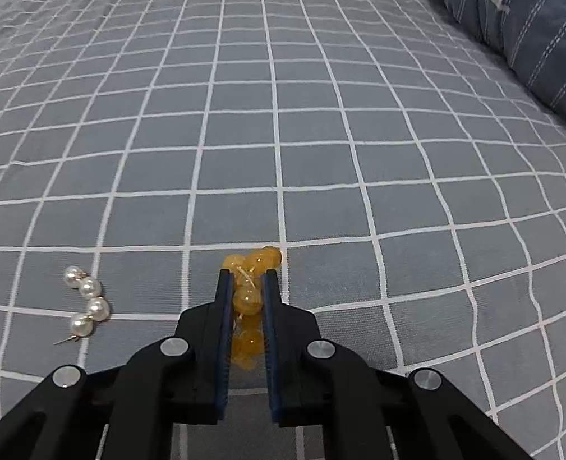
Operator: nearer the camera? the spot at x=22, y=230 or the spot at x=325, y=60
Robot: The spot at x=22, y=230.
Operator: nearer the camera? the spot at x=233, y=297 or the spot at x=134, y=428
Robot: The spot at x=134, y=428.
Operator: nearer the camera? the spot at x=192, y=7 or the spot at x=481, y=329
Robot: The spot at x=481, y=329.
Operator: Please determine how far apart the spot at x=134, y=428 and the spot at x=540, y=189 are. [mm]
Robot: Approx. 277 mm.
Operator: please estimate depth for the spot at x=540, y=189
[mm]
Robot: Approx. 207 mm.
